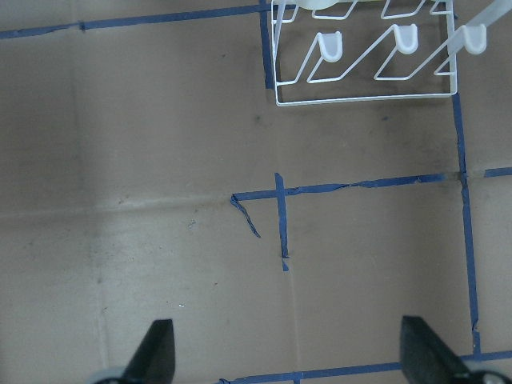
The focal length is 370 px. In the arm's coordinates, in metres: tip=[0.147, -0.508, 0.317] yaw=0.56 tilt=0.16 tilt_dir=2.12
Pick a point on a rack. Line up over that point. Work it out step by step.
Rack: pixel (364, 72)
Spot straight below the gripper: (268, 249)
Gap right in the picture ≈ 0.130 m
Gap up in the picture ≈ 0.226 m
Picture right, in the arm's axes = (cos(yaw), sin(yaw)) = (cos(0.56), sin(0.56)) = (0.847, 0.531)
Picture up, in the arm's axes = (-sin(yaw), cos(yaw)) = (-0.531, 0.847)
Move = gap right × picture right + gap up × picture up = 0.130 × (0.847, 0.531) + 0.226 × (-0.531, 0.847) = (-0.010, 0.260) m
Goal = tip + move = (0.147, -0.508) + (-0.010, 0.260) = (0.137, -0.248) m
Distance to move = √((-0.010)² + 0.260²) = 0.260 m
Lined up before the move (within 0.02 m)? 0.260 ≥ 0.02, so no
